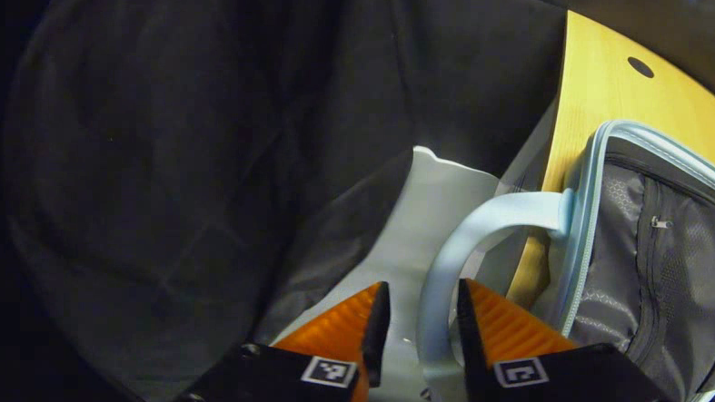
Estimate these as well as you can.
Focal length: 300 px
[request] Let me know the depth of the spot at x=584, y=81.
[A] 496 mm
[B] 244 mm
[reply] [B]
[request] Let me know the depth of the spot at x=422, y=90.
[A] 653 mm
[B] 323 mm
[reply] [A]
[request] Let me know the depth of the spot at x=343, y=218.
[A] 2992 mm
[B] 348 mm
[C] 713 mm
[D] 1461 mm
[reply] [C]
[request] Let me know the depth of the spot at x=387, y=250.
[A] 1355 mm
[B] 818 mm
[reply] [B]
